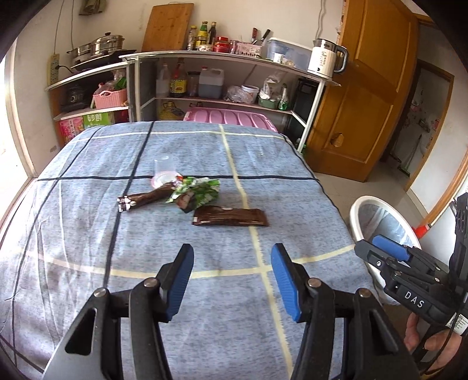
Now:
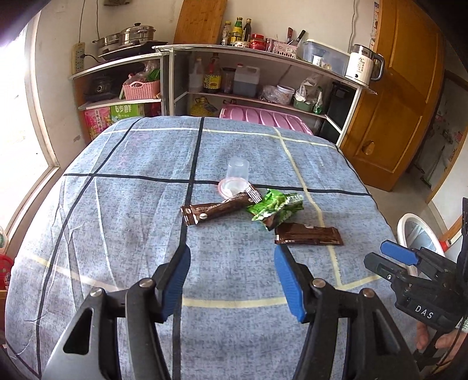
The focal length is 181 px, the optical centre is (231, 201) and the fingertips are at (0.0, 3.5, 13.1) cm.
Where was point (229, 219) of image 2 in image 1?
[155, 205]
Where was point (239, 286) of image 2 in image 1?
[155, 260]
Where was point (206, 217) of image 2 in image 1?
[135, 204]
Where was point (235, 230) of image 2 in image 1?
[158, 214]
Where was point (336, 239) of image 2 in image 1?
[260, 220]
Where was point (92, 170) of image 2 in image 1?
[58, 174]
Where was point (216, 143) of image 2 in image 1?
[159, 143]
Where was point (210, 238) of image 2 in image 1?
[137, 221]
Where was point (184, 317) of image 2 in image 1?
[110, 284]
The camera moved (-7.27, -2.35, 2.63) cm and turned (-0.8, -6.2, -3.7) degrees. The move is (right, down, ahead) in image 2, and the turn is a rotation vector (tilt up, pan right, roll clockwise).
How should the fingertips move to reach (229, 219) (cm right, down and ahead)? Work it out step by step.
Same point in image 1: (155, 205)
Lens distortion: too large to triangulate
Depth: about 20.3 cm
Right of the camera = (x - centre x) * depth / focal length = (229 - 231) * 20.3 / 181 = -0.2 cm
Down from the camera = (y - centre y) * depth / focal length = (219 - 201) * 20.3 / 181 = 2.0 cm
Offset = (right, down, depth) - fingertips = (-0.2, 2.0, 20.3) - (0.0, 3.5, 13.1) = (-0.2, -1.5, 7.2) cm
If I closed now, would that point be between the fingertips? no
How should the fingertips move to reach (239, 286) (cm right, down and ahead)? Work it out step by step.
Same point in image 1: (155, 260)
Lens distortion: too large to triangulate
Depth: about 15.3 cm
Right of the camera: about 0.7 cm
Down from the camera: about 7.9 cm
Offset = (right, down, depth) - fingertips = (0.7, 7.9, 15.3) - (0.0, 3.5, 13.1) = (0.7, 4.4, 2.2) cm
If I closed now, would that point be between the fingertips? no
